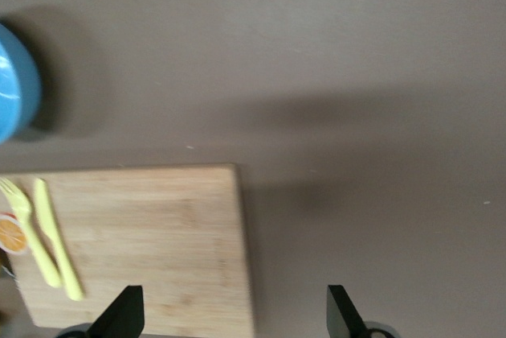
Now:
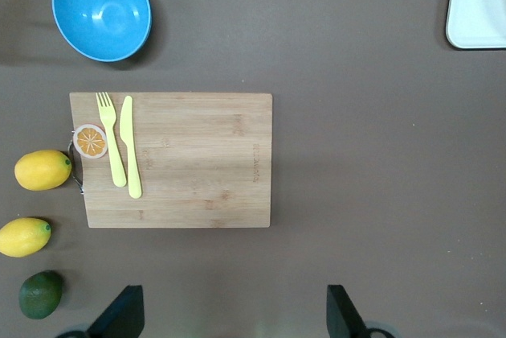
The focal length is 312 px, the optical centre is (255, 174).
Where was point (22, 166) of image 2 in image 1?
out of view
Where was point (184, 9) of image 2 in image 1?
[87, 49]
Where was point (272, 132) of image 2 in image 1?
[244, 218]
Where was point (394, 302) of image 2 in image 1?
out of view
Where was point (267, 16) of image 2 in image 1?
[213, 44]
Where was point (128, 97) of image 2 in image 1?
[39, 181]
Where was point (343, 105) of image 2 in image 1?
[354, 175]
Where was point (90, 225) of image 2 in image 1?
[37, 324]
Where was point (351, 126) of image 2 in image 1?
[371, 208]
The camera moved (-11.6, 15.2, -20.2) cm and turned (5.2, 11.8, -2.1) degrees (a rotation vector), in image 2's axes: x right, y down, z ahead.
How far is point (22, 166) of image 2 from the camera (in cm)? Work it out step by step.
Match in image 1: out of view, so can't triangulate
Depth by eye: about 47.9 cm
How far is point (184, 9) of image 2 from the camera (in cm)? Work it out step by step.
Match in image 1: (87, 49)
Lens distortion: small
With the camera's turn undone = (87, 49) rotated by (-5.2, -11.8, 2.1) degrees = (6, 58)
Shift in x = 6 - 184 = -178 px
Pixels from centre = 6 - 255 = -249 px
Depth = (focal length * move right - pixels from centre * move ahead) / shift = (312 * (-11.6) - (-249) * (-20.2)) / (-178) = (-3619.2 - 5029.8) / (-178) = -8649 / (-178) = 48.6 cm
